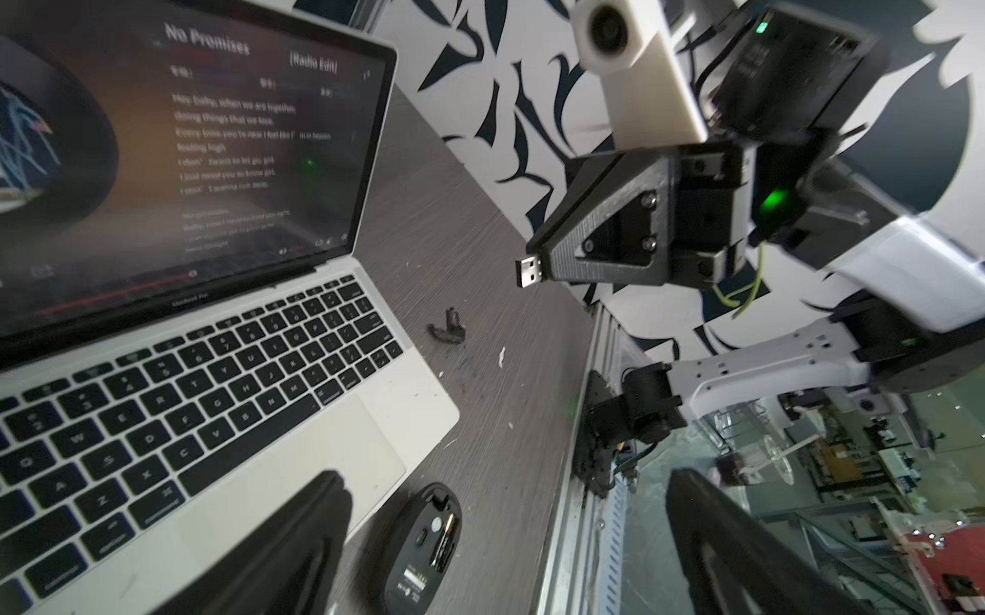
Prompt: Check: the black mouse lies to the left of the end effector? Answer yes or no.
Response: Yes

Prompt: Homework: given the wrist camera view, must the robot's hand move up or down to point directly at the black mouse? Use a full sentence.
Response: In the wrist camera image, pointing straight at the black mouse requires the gripper to move down.

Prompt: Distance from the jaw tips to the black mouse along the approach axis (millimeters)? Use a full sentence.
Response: Moving straight along its axis, the tool tip reaches the level of the black mouse after 103 mm.

